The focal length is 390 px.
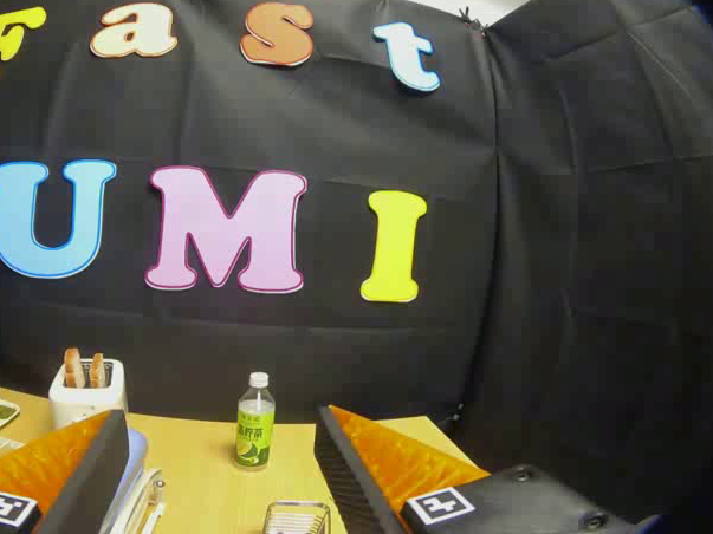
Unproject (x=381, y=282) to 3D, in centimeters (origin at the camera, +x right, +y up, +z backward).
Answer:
(6.1, -4.3, -92.2)

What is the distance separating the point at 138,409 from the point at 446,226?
90.3 cm

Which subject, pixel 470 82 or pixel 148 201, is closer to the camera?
pixel 148 201

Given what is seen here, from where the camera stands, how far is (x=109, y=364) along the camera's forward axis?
0.58 m

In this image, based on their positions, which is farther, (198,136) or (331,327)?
(331,327)

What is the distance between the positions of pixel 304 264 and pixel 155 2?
0.89 meters

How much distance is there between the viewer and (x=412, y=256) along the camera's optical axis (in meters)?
0.95

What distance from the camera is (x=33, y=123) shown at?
1.953 feet

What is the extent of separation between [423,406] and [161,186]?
92.2 centimetres

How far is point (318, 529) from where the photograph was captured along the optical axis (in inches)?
14.04

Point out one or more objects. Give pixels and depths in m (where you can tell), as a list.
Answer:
- white plate [135,460]
- green-labelled bottle [255,422]: 0.529 m
- white toaster [83,399]: 0.427 m

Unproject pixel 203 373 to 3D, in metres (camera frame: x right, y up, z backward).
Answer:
(-0.321, -0.275, -0.772)

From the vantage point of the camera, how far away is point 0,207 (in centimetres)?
57.6

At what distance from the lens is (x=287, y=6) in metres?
0.82

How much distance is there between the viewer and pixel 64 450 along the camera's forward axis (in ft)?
0.27

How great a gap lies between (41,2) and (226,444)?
1383 mm

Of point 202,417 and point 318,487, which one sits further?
point 202,417

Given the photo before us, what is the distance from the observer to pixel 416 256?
0.96 m
